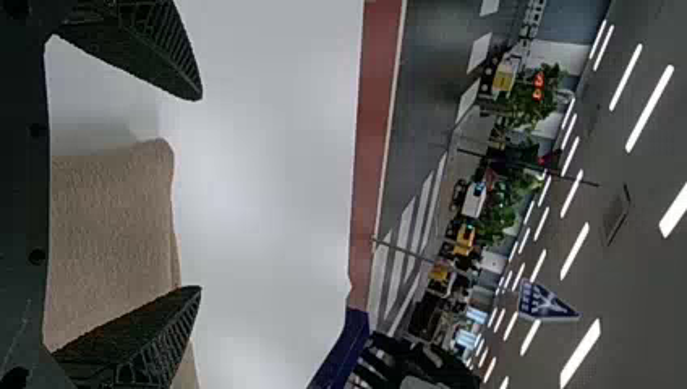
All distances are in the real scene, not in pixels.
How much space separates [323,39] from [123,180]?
326mm

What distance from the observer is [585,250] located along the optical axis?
5412 mm

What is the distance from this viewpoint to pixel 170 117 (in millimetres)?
309

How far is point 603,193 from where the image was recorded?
5486mm

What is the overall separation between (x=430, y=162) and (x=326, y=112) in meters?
4.765

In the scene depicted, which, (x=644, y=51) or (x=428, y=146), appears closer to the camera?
(x=428, y=146)

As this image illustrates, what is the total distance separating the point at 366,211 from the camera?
3.493m

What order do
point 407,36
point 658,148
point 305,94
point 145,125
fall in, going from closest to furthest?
1. point 145,125
2. point 305,94
3. point 407,36
4. point 658,148

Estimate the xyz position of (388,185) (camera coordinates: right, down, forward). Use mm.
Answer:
(469, -78, 3731)

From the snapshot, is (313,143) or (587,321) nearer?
(313,143)

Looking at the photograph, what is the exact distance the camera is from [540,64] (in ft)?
31.010

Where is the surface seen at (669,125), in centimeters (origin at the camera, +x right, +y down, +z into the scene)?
(387.6, -80.1, 413.0)

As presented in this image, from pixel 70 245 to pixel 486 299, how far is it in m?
10.862

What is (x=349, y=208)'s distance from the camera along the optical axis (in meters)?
0.737

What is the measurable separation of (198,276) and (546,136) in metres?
10.848

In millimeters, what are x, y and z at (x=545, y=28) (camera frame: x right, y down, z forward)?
(5426, -4438, 9361)

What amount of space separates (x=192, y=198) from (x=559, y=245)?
7.920 metres

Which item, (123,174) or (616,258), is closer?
(123,174)

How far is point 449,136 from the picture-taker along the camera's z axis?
5.874 metres

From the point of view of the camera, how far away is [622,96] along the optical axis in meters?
6.335

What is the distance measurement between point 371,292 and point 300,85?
430.1cm

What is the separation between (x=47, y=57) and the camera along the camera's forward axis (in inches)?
8.62

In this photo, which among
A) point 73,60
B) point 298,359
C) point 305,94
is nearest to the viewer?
point 73,60
